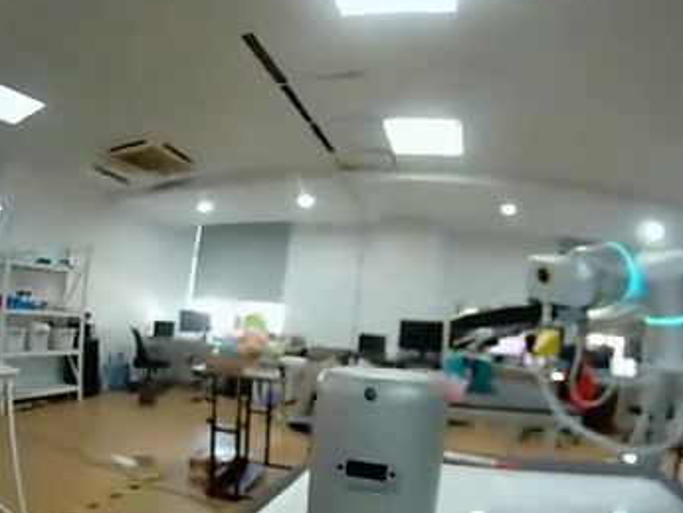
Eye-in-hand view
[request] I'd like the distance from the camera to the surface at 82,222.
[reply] 4.47 m.
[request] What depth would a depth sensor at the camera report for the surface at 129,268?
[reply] 5.12 m.
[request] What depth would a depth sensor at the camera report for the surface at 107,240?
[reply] 4.81 m.
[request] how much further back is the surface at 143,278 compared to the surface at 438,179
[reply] 1.30 m.
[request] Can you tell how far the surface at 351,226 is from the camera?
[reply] 5.40 m.
